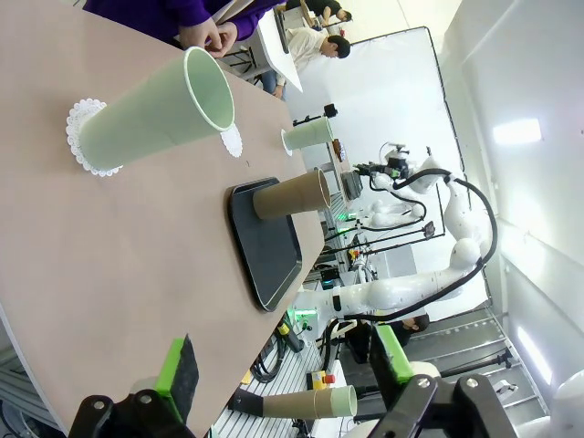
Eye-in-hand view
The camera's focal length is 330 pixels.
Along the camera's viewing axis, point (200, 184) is 0.6 meters out.
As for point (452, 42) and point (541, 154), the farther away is point (452, 42).
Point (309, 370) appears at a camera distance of 1.2 meters.
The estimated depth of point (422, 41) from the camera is 3.2 meters.
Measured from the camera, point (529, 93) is 2.4 meters away.
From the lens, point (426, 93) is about 3.4 meters away.
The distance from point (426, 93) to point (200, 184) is 3.6 meters.
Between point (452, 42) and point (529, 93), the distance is 1.5 meters.
